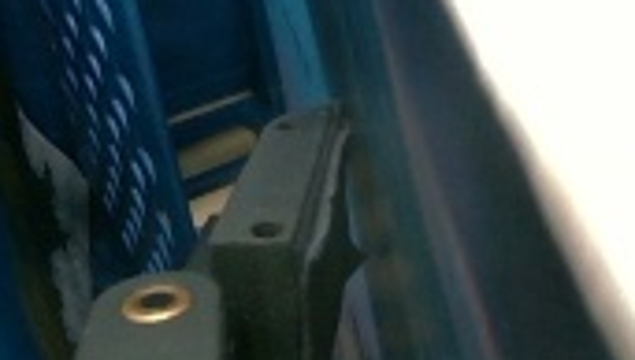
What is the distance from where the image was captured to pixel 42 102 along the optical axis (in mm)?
295

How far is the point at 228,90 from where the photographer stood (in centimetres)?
35.9

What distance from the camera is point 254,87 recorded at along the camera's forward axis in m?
0.362

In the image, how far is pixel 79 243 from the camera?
0.298 metres

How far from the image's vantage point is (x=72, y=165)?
12.24 inches

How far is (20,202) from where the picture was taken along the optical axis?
261 millimetres

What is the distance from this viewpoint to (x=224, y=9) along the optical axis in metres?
0.323

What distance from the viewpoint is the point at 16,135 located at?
0.282 metres

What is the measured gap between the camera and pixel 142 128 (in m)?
0.184
